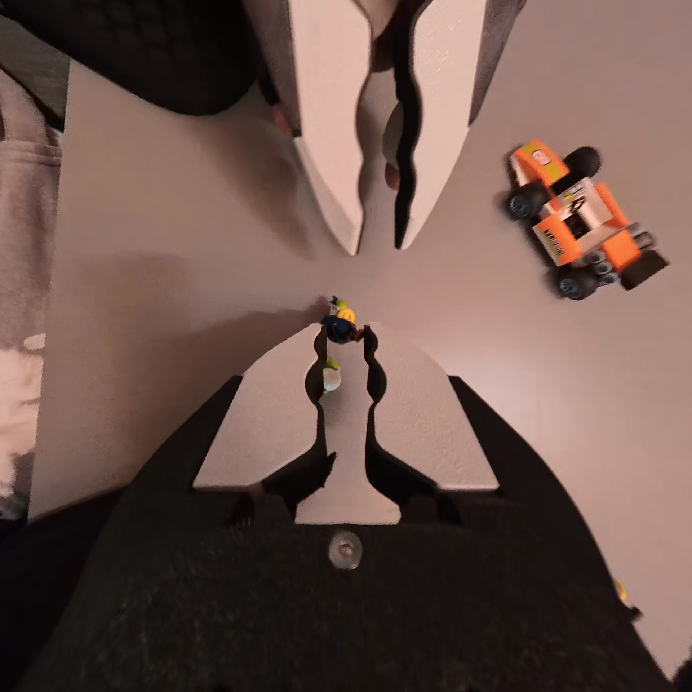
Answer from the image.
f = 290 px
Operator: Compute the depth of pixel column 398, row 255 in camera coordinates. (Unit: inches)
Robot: 7.9
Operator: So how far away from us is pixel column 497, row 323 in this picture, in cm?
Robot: 20.3
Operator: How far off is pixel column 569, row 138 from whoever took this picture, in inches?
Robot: 8.0
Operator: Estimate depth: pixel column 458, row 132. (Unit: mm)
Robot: 121
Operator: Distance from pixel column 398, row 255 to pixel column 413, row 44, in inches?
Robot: 4.3
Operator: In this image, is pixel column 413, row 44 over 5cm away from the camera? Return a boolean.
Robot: true
